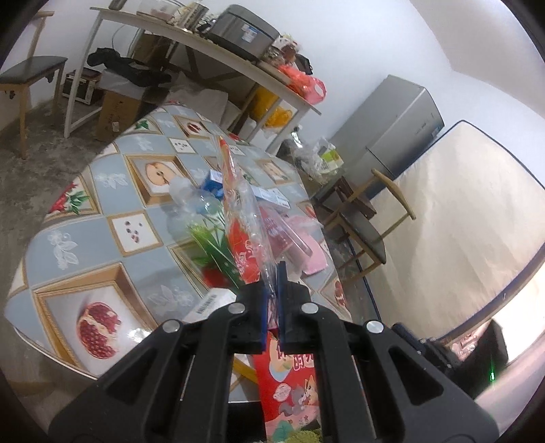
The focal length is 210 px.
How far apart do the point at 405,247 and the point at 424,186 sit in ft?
1.946

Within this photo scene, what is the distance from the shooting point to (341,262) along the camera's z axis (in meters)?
1.588

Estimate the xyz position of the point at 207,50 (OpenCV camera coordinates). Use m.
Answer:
(-0.244, -0.614, 0.564)

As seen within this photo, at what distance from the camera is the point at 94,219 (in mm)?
203

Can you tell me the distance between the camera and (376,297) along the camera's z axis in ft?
4.871

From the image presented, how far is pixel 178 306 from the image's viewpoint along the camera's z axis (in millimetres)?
221

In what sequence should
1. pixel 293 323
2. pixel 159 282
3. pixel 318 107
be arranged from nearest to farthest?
pixel 293 323
pixel 159 282
pixel 318 107

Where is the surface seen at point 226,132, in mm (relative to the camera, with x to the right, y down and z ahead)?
(-173, -314, 716)

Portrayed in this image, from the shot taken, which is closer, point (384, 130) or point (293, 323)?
point (293, 323)

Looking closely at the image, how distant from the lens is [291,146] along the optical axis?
1773 mm

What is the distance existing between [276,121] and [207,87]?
67.3 cm

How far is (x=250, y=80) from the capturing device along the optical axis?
141.0 cm

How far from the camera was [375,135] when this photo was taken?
165.8 centimetres

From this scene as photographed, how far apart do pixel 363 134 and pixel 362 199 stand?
2.392ft

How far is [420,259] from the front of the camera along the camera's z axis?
1313mm

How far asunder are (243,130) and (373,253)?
131.6 cm

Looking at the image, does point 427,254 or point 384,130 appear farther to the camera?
point 384,130

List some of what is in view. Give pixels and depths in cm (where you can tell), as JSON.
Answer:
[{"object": "clear bottle", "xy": [191, 204]}, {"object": "clear plastic bag", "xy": [244, 218]}, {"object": "long shelf", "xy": [238, 65], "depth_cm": 62.4}, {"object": "green leafy wrapper", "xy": [213, 245], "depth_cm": 26.4}, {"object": "pink packet", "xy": [307, 249]}, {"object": "table", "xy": [112, 177], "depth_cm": 26.3}]
